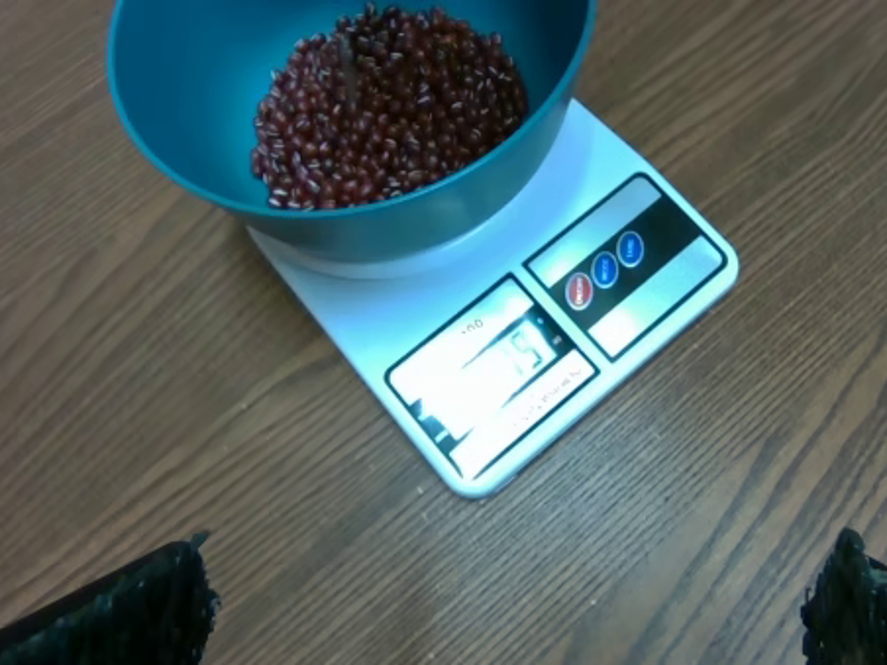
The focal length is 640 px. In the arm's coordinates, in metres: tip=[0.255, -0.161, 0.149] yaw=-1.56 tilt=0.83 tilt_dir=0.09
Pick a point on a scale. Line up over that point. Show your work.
Scale: pixel (491, 332)
Spot straight below the gripper: (554, 592)
Gap right in the image ≈ -0.023 m
Gap up in the image ≈ 0.097 m
Image right, in the arm's axes = (cos(yaw), sin(yaw)) = (cos(-1.56), sin(-1.56)) = (0.011, -1.000)
Image up, in the arm's axes = (-sin(yaw), cos(yaw)) = (1.000, 0.011)
Move = gap right × image right + gap up × image up = -0.023 × (0.011, -1.000) + 0.097 × (1.000, 0.011) = (0.097, 0.024) m
Target = tip + move = (0.255, -0.161) + (0.097, 0.024) = (0.352, -0.137) m
Distance to move = √(0.097² + 0.024²) = 0.100 m
Lined up already (within 0.02 m)? 0.100 ≥ 0.02, so no
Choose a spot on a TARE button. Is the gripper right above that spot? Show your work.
TARE button: pixel (630, 248)
Spot straight below the gripper: (554, 592)
Gap right in the image ≈ 0.034 m
Gap up in the image ≈ 0.135 m
Image right, in the arm's axes = (cos(yaw), sin(yaw)) = (cos(-1.56), sin(-1.56)) = (0.011, -1.000)
Image up, in the arm's axes = (-sin(yaw), cos(yaw)) = (1.000, 0.011)
Move = gap right × image right + gap up × image up = 0.034 × (0.011, -1.000) + 0.135 × (1.000, 0.011) = (0.135, -0.033) m
Target = tip + move = (0.255, -0.161) + (0.135, -0.033) = (0.390, -0.194) m
Distance to move = √(0.135² + (-0.033)²) = 0.139 m
Lined up (within 0.02 m)? 0.139 ≥ 0.02, so no
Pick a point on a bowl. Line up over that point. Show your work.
Bowl: pixel (195, 55)
Spot straight below the gripper: (554, 592)
Gap right in the image ≈ -0.136 m
Gap up in the image ≈ 0.195 m
Image right, in the arm's axes = (cos(yaw), sin(yaw)) = (cos(-1.56), sin(-1.56)) = (0.011, -1.000)
Image up, in the arm's axes = (-sin(yaw), cos(yaw)) = (1.000, 0.011)
Move = gap right × image right + gap up × image up = -0.136 × (0.011, -1.000) + 0.195 × (1.000, 0.011) = (0.194, 0.138) m
Target = tip + move = (0.255, -0.161) + (0.194, 0.138) = (0.449, -0.023) m
Distance to move = √(0.194² + 0.138²) = 0.238 m
Lined up already (within 0.02 m)? 0.238 ≥ 0.02, so no
